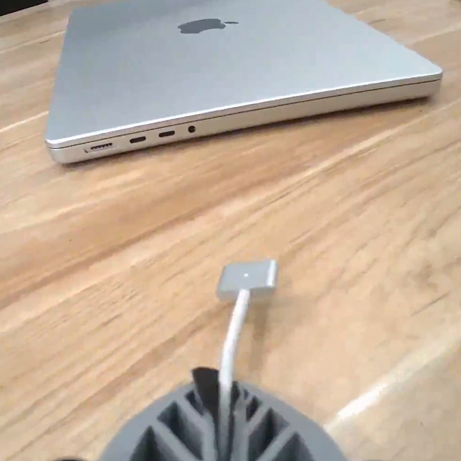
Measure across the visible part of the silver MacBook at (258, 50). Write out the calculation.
Physical size ≈ 21.6 cm
Opposite edges: (54, 89), (374, 29)
Size in pixels = √((374 − 54)² + (89 − 29)²) = 326 px
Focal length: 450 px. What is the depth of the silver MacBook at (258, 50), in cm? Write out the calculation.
Depth = focal length × physical size / size in pixels = 450 × 21.6 / 326 = 29.8 cm
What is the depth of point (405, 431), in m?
0.114
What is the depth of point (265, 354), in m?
0.136
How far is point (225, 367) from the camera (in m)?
0.116
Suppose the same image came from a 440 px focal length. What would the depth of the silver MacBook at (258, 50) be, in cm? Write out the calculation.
Depth = focal length × physical size / size in pixels = 440 × 21.6 / 326 = 29.2 cm
